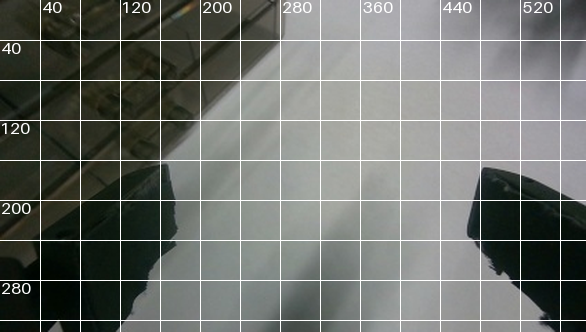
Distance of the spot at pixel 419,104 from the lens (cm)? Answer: Close to 20.0 centimeters.
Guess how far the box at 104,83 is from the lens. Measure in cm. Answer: Roughly 11.3 centimeters from the viewpoint.
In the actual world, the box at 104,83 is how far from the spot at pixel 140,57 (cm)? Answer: Approximately 1.8 centimeters.
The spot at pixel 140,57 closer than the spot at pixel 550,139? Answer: Yep
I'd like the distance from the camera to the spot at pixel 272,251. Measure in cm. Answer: 14.8 centimeters or so.
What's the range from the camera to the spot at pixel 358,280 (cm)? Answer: Somewhere near 14.5 centimeters.
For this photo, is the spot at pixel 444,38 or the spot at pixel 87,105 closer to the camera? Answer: The spot at pixel 87,105 is closer.
